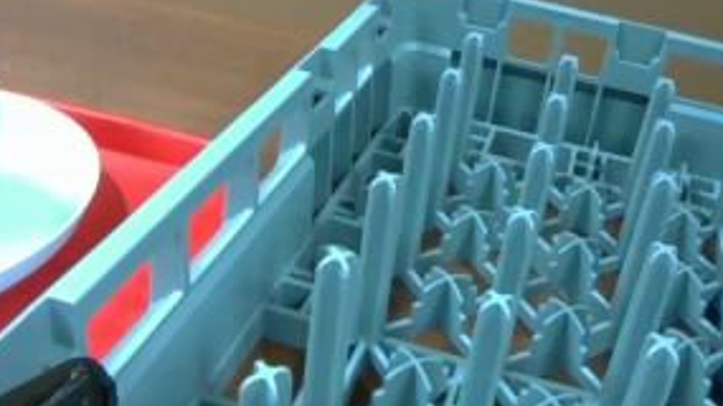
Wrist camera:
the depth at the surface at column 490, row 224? approximately 403 mm
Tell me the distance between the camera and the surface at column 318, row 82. approximately 372 mm
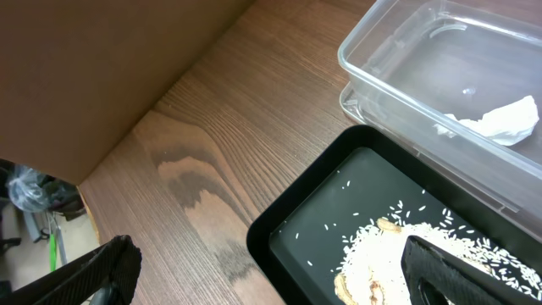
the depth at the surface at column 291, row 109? approximately 388 mm
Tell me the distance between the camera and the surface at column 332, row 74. approximately 384 mm
